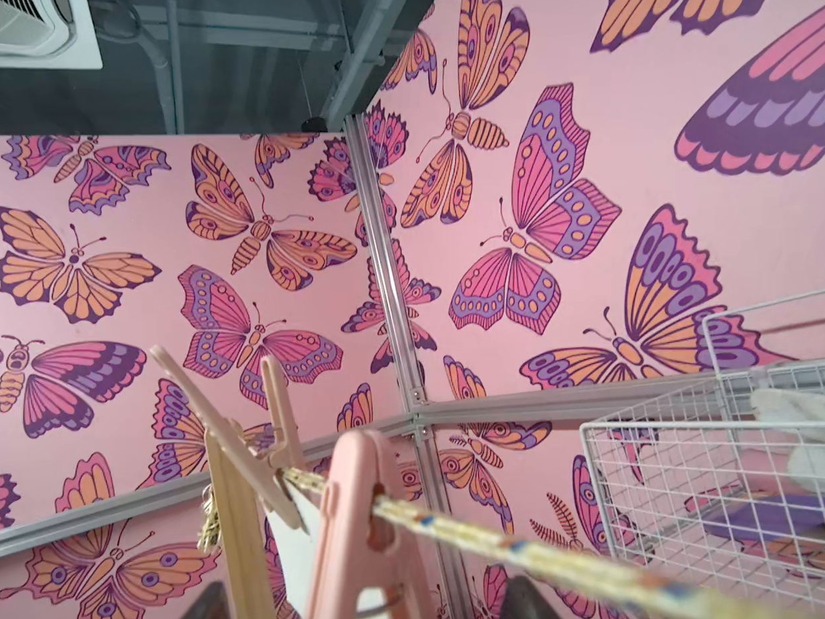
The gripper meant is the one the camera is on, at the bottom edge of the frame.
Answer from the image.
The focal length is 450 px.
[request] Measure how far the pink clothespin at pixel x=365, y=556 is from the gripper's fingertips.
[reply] 0.7 in from the fingertips.
